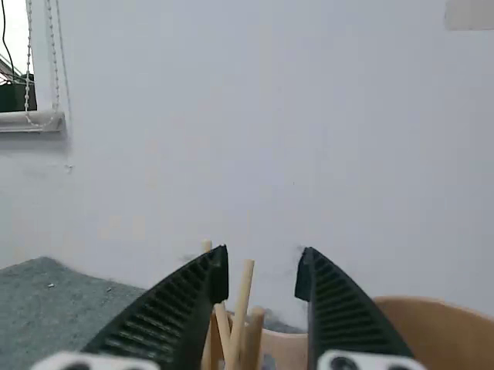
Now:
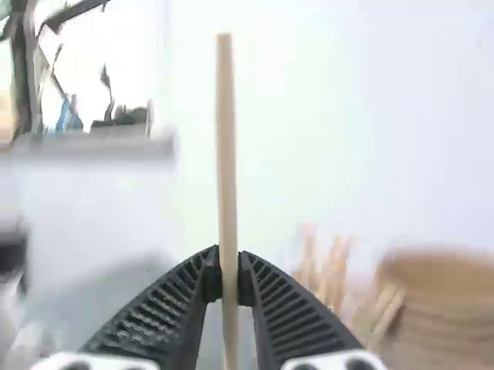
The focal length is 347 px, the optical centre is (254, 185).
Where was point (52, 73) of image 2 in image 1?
out of view
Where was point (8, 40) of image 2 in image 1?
out of view
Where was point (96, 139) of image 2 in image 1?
out of view
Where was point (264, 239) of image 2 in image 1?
[180, 245]
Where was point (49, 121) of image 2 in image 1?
out of view
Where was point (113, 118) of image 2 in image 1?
out of view
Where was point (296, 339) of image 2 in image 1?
on the gripper
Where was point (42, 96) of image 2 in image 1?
out of view
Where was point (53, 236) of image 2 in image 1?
out of view
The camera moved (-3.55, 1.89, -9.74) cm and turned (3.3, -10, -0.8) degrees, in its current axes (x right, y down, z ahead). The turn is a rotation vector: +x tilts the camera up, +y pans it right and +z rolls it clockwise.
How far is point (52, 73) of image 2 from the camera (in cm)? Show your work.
Match in image 1: out of view, so can't triangulate
Estimated depth ≈ 93.9 cm
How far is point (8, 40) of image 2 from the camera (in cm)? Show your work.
Match in image 1: out of view, so can't triangulate
Estimated depth ≈ 108.0 cm
